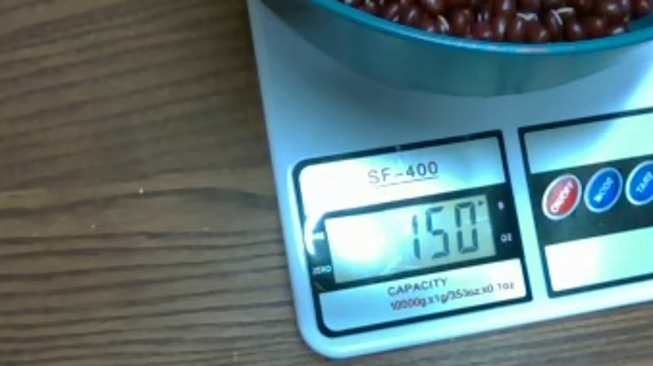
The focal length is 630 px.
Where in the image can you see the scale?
[630, 262]

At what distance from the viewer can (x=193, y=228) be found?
21.8 cm

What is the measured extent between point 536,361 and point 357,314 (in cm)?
6.4

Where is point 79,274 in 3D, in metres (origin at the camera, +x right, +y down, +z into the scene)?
(-0.081, 0.031, 0.215)

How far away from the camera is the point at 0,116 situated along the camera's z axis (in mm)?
231

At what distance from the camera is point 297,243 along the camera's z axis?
196mm

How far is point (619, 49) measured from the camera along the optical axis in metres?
0.12

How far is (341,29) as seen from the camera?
0.430 feet

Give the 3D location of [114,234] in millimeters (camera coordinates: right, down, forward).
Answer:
(-70, 18, 218)

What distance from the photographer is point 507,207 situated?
0.20m

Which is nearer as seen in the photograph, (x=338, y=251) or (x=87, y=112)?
(x=338, y=251)

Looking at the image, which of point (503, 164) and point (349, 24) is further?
point (503, 164)

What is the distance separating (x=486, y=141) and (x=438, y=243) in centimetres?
3.6

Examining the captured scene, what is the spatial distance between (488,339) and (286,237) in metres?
0.08

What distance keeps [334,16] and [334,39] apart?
0.02 meters

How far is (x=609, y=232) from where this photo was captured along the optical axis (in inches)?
7.61

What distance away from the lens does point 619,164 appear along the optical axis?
0.20 meters

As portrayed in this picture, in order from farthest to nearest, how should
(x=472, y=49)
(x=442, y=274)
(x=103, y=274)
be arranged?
(x=103, y=274) → (x=442, y=274) → (x=472, y=49)
